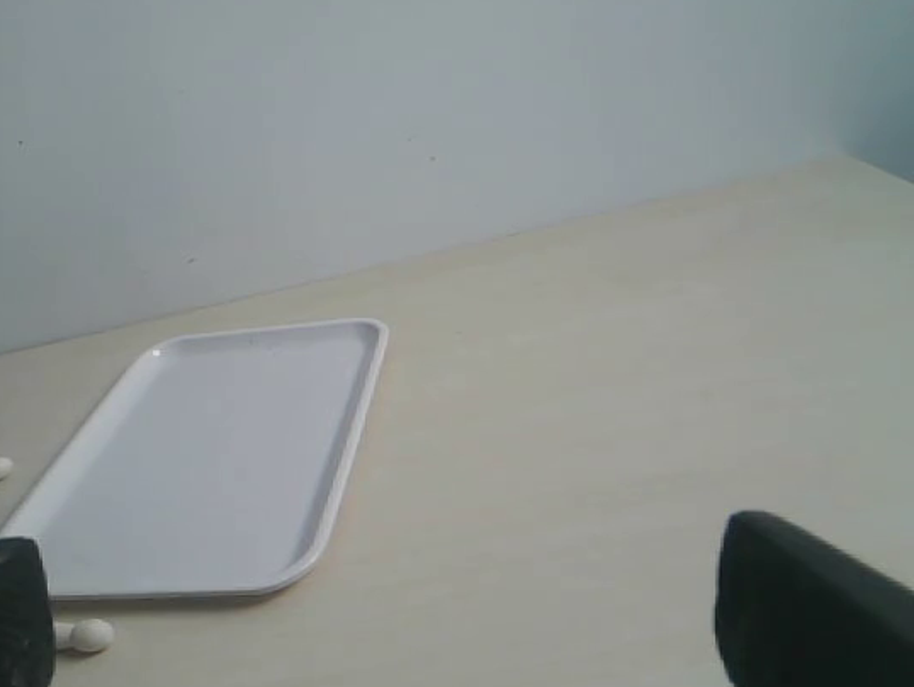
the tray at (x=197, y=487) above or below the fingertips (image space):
Above.
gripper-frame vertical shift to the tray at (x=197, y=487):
Down by 16.9 cm.
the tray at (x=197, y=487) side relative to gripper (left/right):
Left.
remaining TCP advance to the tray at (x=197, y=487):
33.0 cm.
